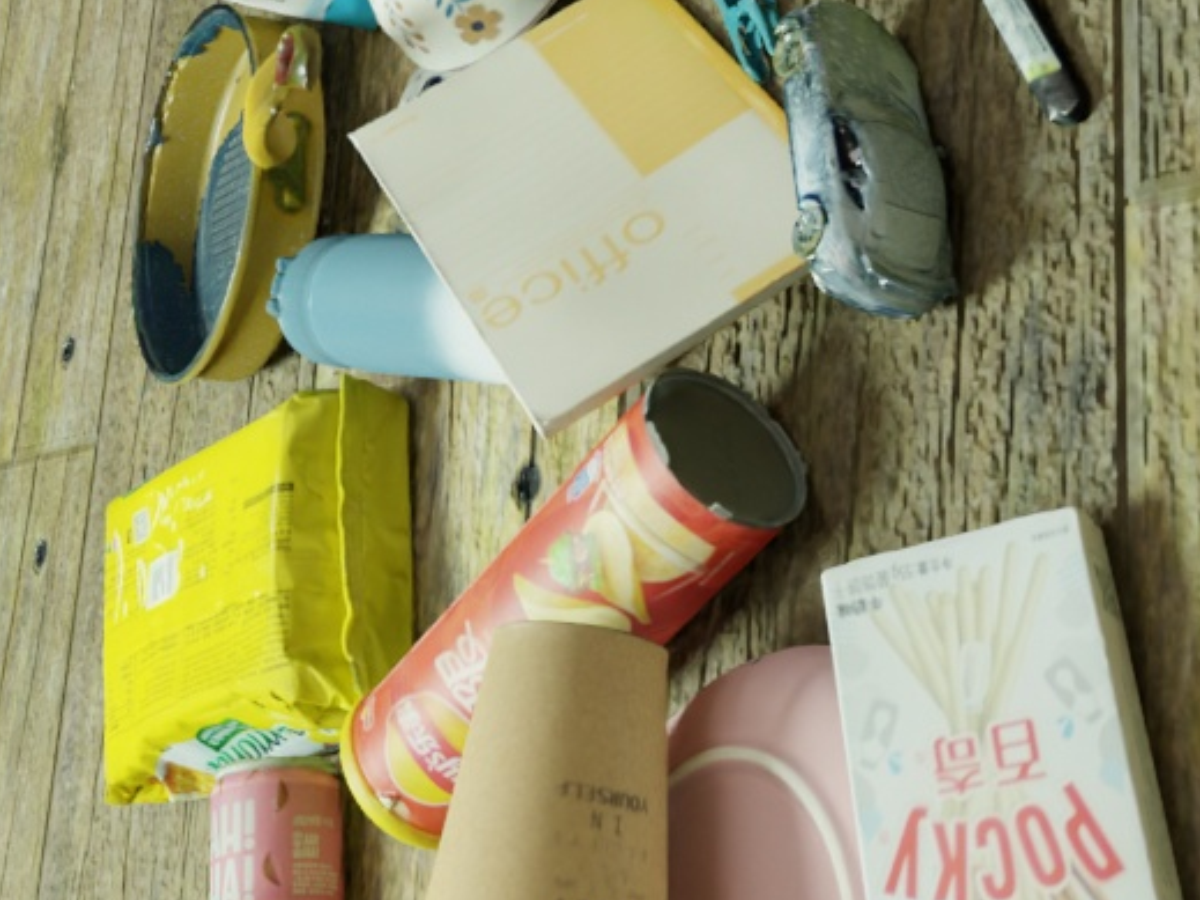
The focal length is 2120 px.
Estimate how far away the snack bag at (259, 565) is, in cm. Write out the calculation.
Edge pixels: (297, 393), (297, 758)
Physical size across the view ~ 17.1 cm
Apparent size = 758 - 393 = 365 px
Distance = focal length * physical size / apparent size = 2120 * 17.1 / 365 = 99.3 cm
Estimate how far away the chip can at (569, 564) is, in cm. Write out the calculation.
Edge pixels: (363, 811), (765, 409)
Physical size across the view ~ 21.1 cm
Apparent size = sqrt((765 - 363)**2 + (811 - 409)**2) = 569 px
Distance = focal length * physical size / apparent size = 2120 * 21.1 / 569 = 78.6 cm
